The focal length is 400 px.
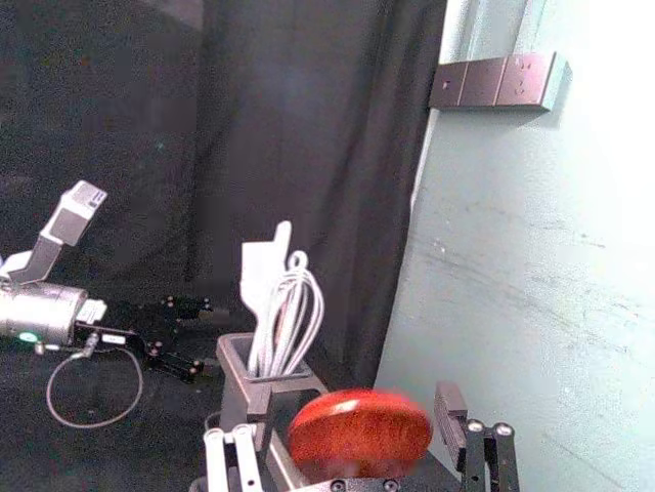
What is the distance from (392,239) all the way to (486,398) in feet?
1.334

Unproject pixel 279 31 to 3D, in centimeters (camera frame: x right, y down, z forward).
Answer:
(-9.6, -44.0, 81.6)

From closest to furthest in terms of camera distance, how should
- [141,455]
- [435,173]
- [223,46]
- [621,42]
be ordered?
[141,455] → [621,42] → [223,46] → [435,173]

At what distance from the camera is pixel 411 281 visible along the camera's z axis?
3.256 feet

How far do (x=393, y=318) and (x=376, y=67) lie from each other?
0.610m

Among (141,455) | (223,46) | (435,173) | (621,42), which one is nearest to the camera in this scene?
(141,455)

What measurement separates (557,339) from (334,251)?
52.4cm

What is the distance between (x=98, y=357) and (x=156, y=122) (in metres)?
0.459

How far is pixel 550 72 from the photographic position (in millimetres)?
672

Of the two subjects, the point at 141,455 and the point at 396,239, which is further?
the point at 396,239

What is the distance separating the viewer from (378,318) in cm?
104.7

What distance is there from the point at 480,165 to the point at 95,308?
0.731 metres

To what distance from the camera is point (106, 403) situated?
475mm

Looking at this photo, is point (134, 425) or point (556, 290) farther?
point (556, 290)

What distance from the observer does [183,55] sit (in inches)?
30.12

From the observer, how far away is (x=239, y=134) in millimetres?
857

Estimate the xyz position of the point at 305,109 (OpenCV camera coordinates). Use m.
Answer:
(-0.047, -0.304, 0.888)

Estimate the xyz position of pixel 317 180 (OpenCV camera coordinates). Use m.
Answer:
(-0.022, -0.157, 0.955)

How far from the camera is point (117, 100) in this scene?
748 millimetres

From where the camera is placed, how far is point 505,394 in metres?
0.769

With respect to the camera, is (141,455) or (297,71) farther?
(297,71)

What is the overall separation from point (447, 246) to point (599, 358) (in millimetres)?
359

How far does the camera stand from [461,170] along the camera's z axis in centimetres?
87.0
